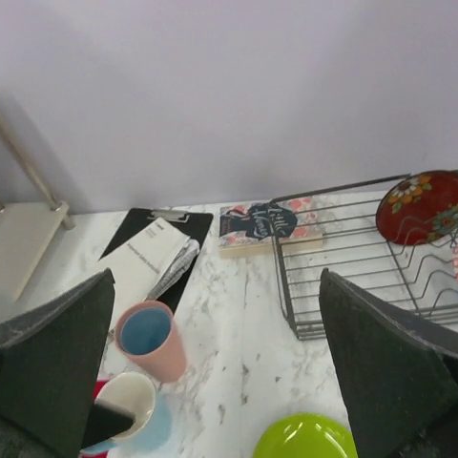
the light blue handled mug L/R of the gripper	Left.
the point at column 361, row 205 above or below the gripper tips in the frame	Above.
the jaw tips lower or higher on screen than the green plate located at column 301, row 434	Higher.
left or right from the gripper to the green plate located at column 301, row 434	Right.
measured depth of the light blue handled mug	50.7 centimeters.
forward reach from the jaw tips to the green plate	3.3 centimeters.
